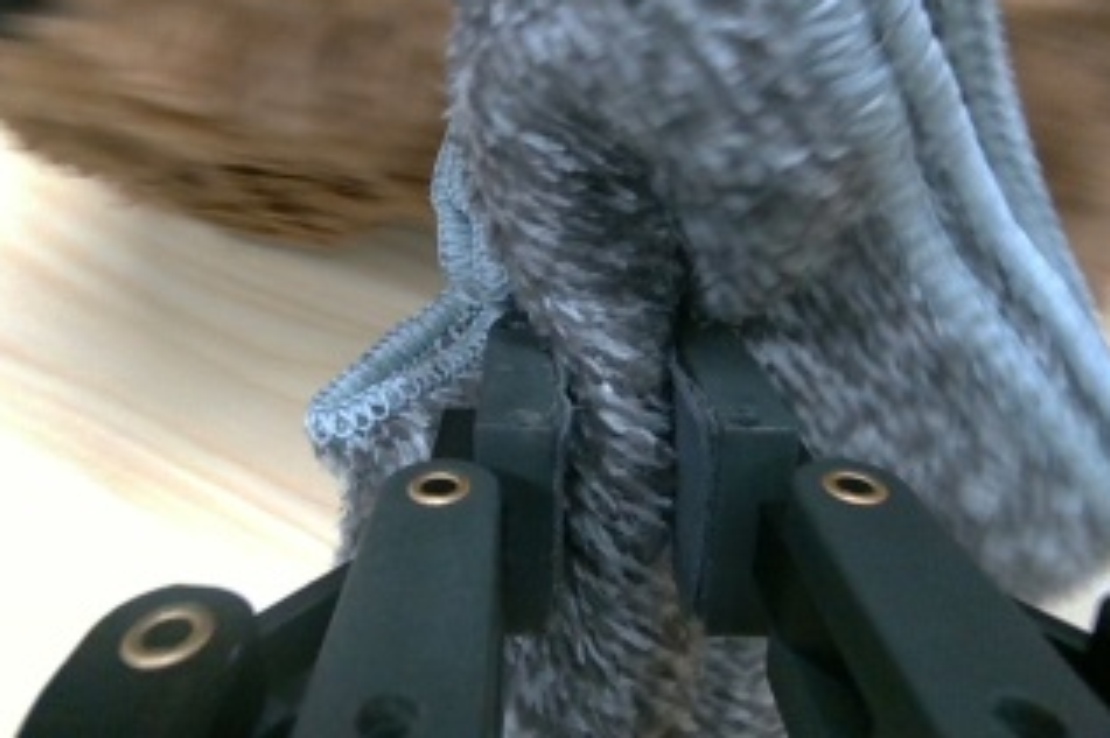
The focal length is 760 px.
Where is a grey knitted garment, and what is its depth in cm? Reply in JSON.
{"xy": [737, 148], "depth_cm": 7.4}
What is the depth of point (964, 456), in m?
0.087
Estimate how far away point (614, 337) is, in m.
0.085
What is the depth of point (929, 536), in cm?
6.1
